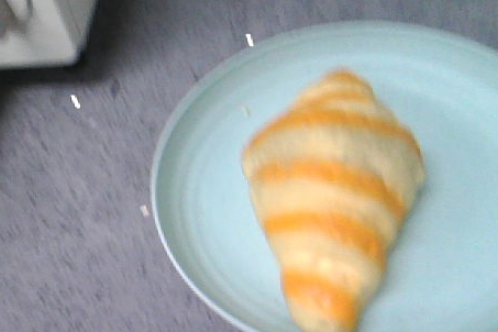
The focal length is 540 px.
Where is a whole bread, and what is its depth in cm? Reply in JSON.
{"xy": [334, 200], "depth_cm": 23.3}
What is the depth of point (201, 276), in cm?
25.8
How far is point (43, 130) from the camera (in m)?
0.344
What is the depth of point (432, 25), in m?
0.332
